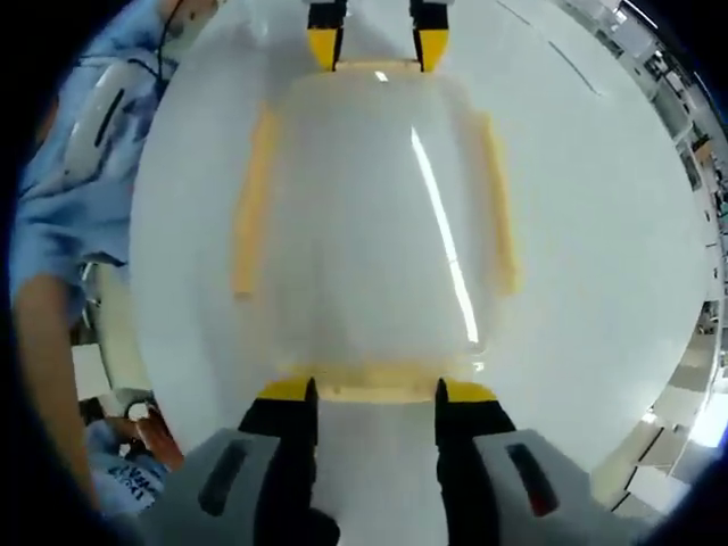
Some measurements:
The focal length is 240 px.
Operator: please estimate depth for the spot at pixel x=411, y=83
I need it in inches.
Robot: 5.4in
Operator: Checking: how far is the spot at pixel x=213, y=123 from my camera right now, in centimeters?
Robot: 13.3cm
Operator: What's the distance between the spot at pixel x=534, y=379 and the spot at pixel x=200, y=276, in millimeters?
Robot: 226mm
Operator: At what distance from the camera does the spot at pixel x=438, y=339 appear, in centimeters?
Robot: 12.2cm
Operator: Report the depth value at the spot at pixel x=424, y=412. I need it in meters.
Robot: 0.119m
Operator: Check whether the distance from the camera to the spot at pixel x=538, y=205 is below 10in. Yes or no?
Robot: Yes
